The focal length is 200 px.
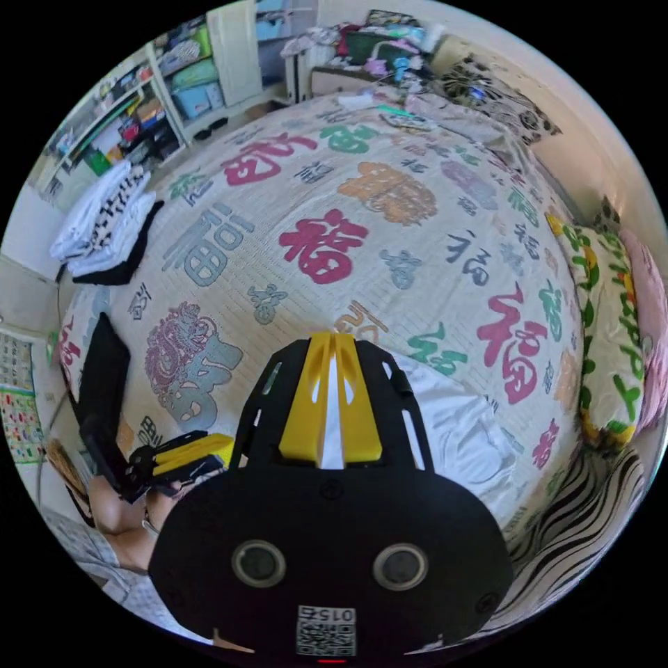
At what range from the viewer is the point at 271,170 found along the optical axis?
1.000 ft

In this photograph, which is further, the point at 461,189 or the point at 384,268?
the point at 461,189

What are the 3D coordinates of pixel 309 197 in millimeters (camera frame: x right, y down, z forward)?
(-47, -255, 299)

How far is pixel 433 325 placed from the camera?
276mm

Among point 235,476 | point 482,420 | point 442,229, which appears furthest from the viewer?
point 442,229

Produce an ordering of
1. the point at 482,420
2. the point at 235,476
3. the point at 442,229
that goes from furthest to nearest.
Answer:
the point at 442,229, the point at 482,420, the point at 235,476

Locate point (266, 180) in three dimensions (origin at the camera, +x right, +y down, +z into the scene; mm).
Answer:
(-136, -314, 301)

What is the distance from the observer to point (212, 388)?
0.820 ft

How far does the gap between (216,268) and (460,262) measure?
0.424 m

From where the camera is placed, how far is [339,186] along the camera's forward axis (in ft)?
1.005

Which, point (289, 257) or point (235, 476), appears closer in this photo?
point (235, 476)

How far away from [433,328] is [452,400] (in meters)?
0.117

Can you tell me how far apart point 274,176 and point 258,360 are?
0.360 m

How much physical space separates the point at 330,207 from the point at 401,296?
0.198m

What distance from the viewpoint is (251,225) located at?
0.938ft

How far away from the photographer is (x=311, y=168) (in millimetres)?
310

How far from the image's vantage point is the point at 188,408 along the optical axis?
0.795 ft

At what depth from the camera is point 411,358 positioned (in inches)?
10.52

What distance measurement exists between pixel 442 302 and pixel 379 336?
4.82 inches

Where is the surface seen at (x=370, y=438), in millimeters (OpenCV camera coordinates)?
(12, 35, 63)

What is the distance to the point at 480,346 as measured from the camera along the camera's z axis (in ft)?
0.907

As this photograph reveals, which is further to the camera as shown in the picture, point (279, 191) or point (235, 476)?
point (279, 191)

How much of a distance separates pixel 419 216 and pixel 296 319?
296mm
